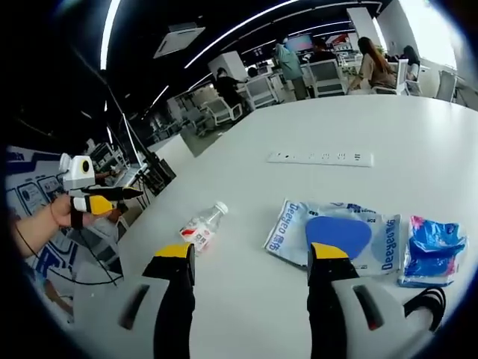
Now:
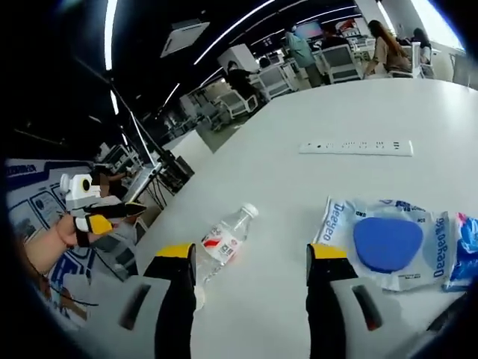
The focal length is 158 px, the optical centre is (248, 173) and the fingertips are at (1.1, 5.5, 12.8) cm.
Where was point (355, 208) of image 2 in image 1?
[308, 208]
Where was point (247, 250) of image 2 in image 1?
[218, 241]
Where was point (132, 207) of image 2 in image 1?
[129, 191]
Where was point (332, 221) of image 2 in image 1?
[287, 217]
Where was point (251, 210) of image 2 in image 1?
[222, 207]
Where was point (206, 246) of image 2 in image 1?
[184, 235]
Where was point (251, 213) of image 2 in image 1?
[222, 210]
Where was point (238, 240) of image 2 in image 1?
[210, 231]
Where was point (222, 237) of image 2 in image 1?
[197, 227]
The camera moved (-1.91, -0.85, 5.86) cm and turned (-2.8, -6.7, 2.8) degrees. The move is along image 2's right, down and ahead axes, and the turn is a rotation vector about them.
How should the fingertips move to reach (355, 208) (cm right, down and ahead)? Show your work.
Match in image 1: (308, 208)
Lens distortion: too large to triangulate
Estimated depth ≈ 18.9 cm
Right of the camera ≈ 15.7 cm
Down from the camera ≈ 5.1 cm
Offset = (right, down, depth) − fingertips = (15.7, 5.1, 18.9) − (1.1, 5.5, 12.8) = (14.6, -0.4, 6.1) cm
Between the fingers? no
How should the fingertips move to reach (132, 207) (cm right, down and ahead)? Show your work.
Match in image 1: (129, 191)
Lens distortion: too large to triangulate
Estimated depth ≈ 24.5 cm
Right of the camera ≈ -22.9 cm
Down from the camera ≈ 6.7 cm
Offset = (right, down, depth) − fingertips = (-22.9, 6.7, 24.5) − (1.1, 5.5, 12.8) = (-24.0, 1.2, 11.7) cm
Between the fingers? no
